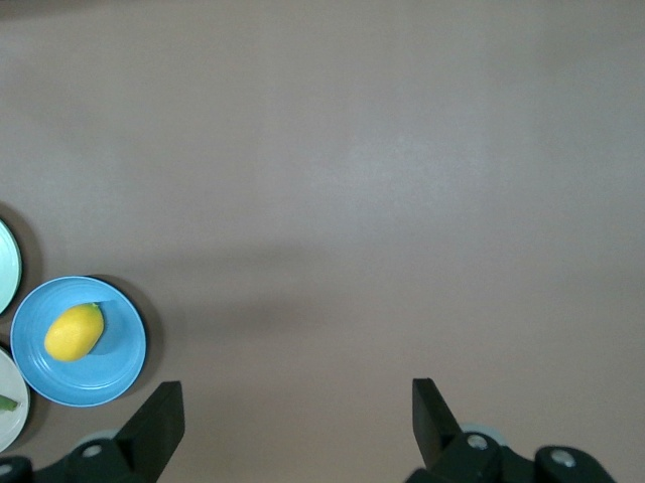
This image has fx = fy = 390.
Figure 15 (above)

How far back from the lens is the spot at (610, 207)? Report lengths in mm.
562 mm
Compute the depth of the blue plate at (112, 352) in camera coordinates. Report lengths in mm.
583 mm
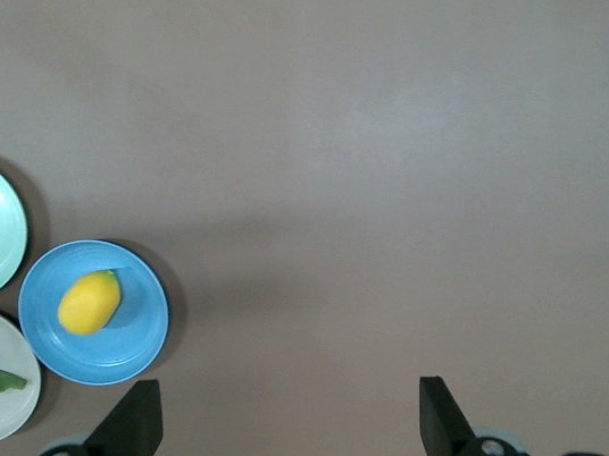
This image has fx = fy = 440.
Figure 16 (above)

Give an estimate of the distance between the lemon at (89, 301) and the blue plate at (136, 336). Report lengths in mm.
89 mm
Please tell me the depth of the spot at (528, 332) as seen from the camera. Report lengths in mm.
574 mm
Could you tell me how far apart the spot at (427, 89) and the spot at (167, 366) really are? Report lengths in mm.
505 mm
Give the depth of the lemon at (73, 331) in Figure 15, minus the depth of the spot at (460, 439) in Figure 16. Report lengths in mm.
415 mm
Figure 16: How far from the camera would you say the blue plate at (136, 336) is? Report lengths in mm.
600 mm
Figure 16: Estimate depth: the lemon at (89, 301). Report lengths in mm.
542 mm
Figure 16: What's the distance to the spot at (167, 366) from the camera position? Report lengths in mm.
612 mm
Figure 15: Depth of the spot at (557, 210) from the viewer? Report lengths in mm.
563 mm
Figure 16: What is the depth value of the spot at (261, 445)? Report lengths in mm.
621 mm
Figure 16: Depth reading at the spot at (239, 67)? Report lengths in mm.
548 mm
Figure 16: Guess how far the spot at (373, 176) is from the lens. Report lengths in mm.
557 mm
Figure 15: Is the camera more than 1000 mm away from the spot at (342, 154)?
no
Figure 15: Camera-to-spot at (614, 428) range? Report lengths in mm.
594 mm
